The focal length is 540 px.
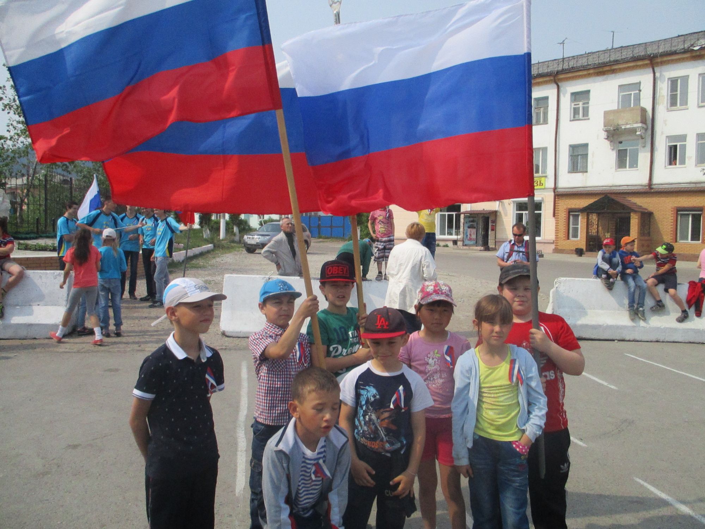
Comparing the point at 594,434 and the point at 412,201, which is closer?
the point at 412,201

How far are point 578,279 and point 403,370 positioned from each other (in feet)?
24.4

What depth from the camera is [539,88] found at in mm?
38531

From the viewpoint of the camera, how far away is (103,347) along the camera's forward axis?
7.93 metres

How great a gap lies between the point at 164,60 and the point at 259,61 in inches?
23.5

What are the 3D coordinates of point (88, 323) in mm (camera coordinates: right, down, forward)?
(-4543, 1021, 9336)

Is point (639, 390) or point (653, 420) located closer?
point (653, 420)

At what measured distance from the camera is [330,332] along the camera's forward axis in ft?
10.9

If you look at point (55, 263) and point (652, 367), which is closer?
point (652, 367)

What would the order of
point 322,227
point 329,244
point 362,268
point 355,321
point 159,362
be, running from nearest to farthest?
1. point 159,362
2. point 355,321
3. point 362,268
4. point 329,244
5. point 322,227

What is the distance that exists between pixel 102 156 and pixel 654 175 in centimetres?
3699

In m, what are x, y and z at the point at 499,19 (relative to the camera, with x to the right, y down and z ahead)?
(0.91, -1.52, 3.37)

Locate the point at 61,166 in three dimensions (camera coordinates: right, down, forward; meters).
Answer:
(-10.16, -3.41, 18.95)

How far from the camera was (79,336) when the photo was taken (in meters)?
8.65

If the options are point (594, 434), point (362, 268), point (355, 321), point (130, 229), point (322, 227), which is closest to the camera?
point (355, 321)

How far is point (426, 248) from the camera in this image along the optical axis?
6.49 metres

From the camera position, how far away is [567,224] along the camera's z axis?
37.0 meters

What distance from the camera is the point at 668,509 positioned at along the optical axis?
3.74 m

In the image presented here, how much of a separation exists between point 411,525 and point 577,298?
22.6ft

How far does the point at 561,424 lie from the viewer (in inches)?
122

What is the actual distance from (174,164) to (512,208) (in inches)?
1528

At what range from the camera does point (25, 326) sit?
845 cm

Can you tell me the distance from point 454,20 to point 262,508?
3.18 metres
